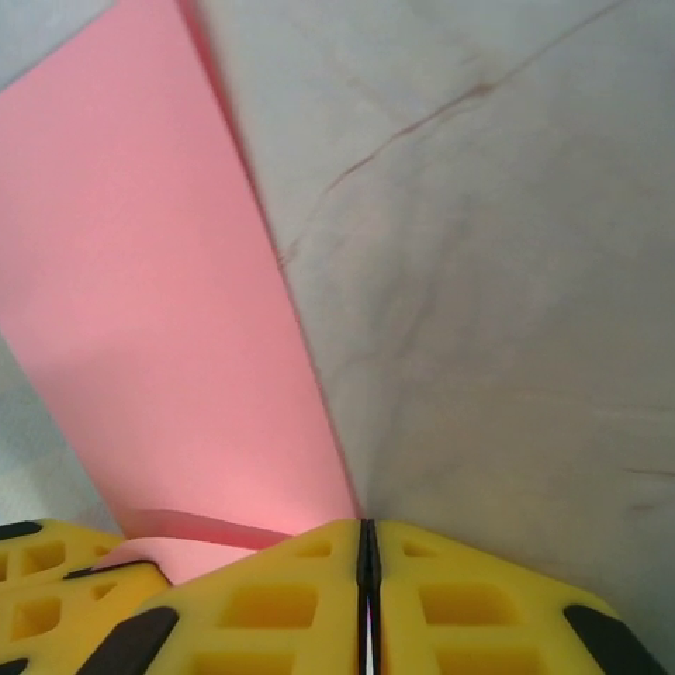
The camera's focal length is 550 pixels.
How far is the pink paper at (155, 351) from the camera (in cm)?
11.5
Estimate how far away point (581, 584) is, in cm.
7.1
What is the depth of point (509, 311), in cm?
6.4
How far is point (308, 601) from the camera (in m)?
0.069
